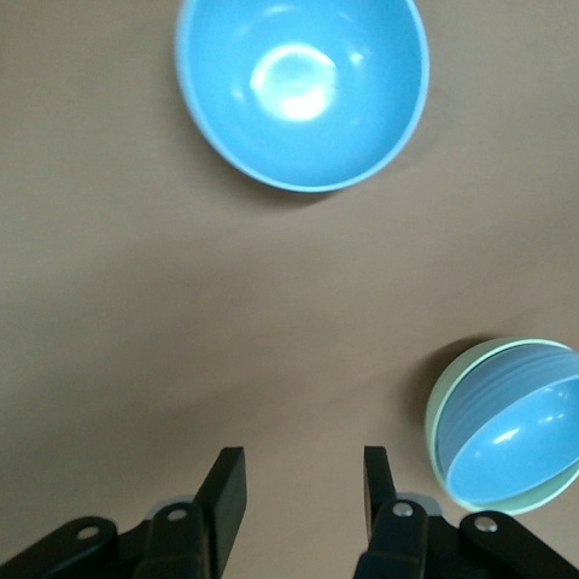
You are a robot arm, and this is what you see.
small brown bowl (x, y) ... Not in this picture
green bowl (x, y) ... 437,410
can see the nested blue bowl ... YES
